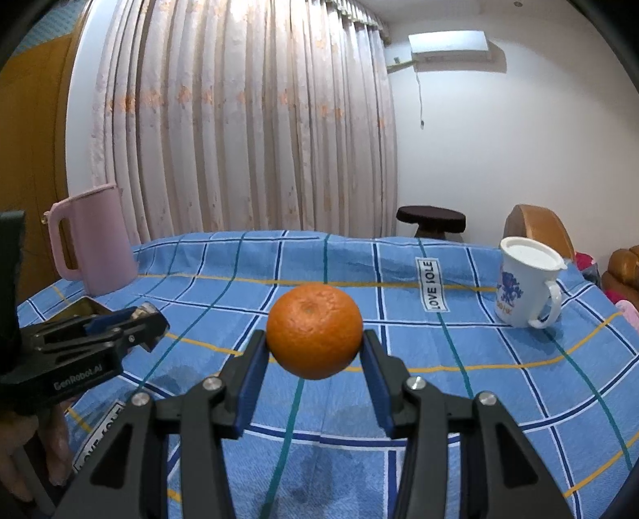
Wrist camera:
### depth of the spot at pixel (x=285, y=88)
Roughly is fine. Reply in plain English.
The distance from the camera to the spot at pixel (x=285, y=88) is 1.2 m.

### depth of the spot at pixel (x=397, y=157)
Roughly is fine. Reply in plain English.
The distance from the camera to the spot at pixel (x=397, y=157) is 2.4 m.

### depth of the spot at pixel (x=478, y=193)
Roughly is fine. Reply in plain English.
The distance from the camera to the spot at pixel (x=478, y=193) is 2.0 m.

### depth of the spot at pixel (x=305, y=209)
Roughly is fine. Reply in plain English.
The distance from the camera to the spot at pixel (x=305, y=209) is 1.6 m.

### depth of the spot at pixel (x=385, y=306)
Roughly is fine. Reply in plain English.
The distance from the camera to the spot at pixel (x=385, y=306) is 0.3 m.

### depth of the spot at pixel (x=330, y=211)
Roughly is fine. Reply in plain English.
The distance from the camera to the spot at pixel (x=330, y=211) is 1.8 m.

